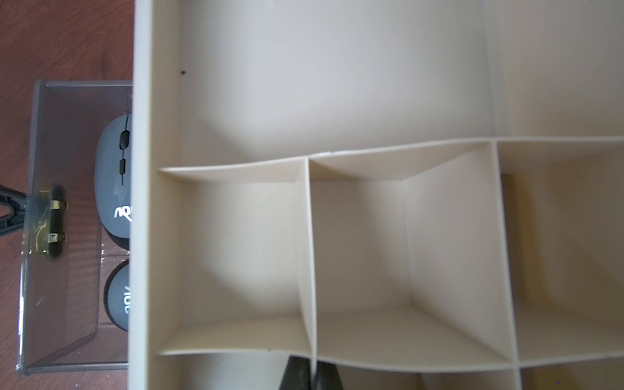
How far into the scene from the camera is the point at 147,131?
84 mm

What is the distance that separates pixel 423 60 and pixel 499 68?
0.033 meters

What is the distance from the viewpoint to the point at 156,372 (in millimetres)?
82

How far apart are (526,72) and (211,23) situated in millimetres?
129

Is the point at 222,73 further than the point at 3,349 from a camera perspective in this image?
No

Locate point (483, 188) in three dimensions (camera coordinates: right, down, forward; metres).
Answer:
(0.053, -0.002, 0.084)

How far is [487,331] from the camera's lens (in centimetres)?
8.3

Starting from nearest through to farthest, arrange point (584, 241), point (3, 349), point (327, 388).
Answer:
point (327, 388) < point (584, 241) < point (3, 349)

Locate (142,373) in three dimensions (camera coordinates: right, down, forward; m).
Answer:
(-0.046, 0.046, 0.076)

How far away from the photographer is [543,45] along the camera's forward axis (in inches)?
4.16

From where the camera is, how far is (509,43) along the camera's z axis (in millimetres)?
118

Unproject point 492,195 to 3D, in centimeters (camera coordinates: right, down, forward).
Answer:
(5.3, 0.0, 8.1)

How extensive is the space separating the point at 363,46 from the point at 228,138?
6.9 cm

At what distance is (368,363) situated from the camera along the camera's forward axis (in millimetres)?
73

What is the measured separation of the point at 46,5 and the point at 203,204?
407 millimetres

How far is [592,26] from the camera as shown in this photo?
0.092 m

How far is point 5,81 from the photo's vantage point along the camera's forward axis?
32.1cm

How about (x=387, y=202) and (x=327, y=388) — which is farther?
(x=387, y=202)

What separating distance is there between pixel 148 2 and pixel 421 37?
0.350 ft

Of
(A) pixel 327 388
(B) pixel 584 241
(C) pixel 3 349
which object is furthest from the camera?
(C) pixel 3 349

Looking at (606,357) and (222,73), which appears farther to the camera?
(222,73)

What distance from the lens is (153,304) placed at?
3.25 inches

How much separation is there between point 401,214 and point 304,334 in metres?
0.063
